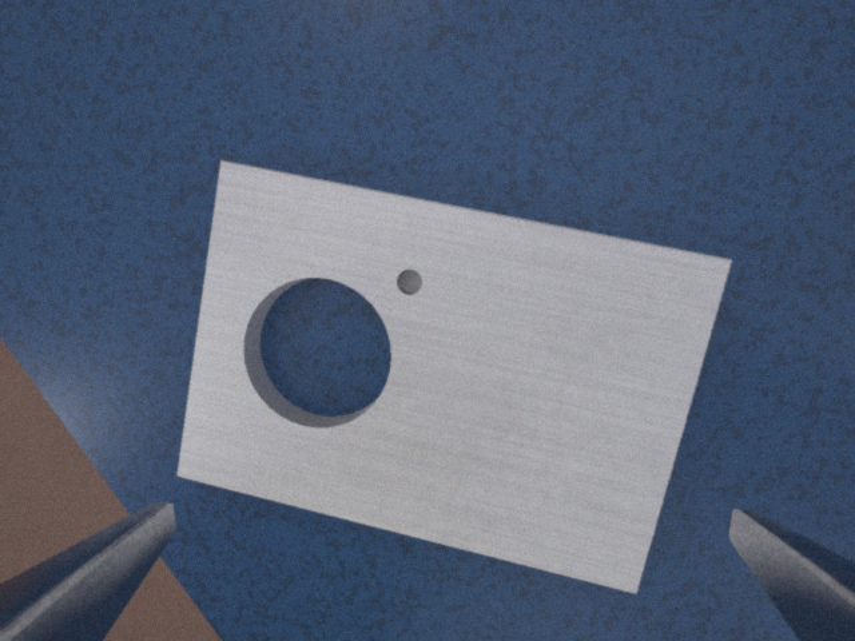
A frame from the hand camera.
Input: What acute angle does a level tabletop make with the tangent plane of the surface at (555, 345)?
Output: 0 deg
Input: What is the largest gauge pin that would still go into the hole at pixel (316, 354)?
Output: 0.045 m
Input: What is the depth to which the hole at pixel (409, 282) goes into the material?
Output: 0.008 m
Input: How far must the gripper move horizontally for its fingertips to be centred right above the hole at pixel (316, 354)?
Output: 0.047 m
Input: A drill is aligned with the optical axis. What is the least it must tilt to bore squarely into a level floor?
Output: 9 deg
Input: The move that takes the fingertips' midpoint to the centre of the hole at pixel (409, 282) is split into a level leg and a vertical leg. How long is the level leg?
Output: 0.045 m
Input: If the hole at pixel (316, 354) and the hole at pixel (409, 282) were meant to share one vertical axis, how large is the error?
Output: 0.035 m
